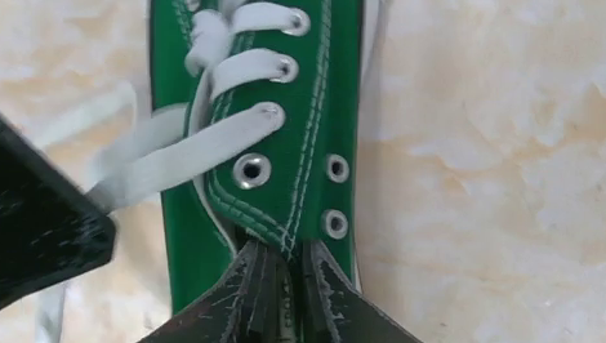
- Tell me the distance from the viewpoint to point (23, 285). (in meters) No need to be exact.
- Point (23, 285) sits about 0.13 m away.
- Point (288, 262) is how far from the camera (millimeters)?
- Estimated at 148 mm.
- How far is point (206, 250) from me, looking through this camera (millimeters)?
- 171 mm, roughly.
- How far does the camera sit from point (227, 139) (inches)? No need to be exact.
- Estimated at 6 in.
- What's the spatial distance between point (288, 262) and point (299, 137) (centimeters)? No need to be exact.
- Roughly 4 cm in a straight line.
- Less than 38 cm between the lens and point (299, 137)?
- Yes
